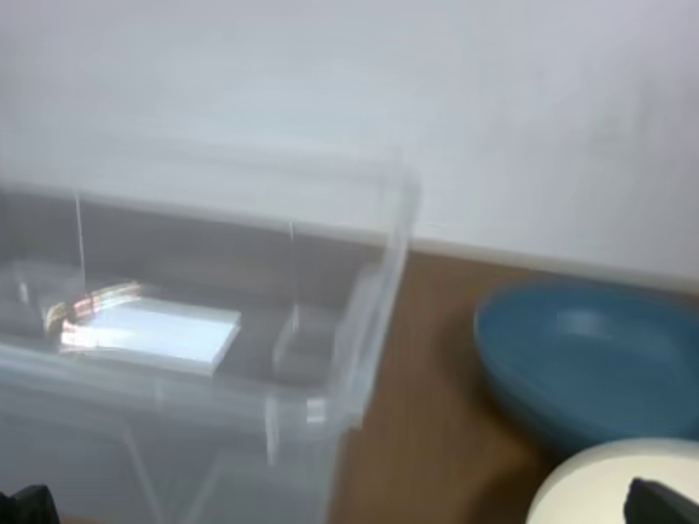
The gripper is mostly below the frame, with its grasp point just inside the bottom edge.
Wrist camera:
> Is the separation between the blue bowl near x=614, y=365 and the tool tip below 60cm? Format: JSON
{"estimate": true}
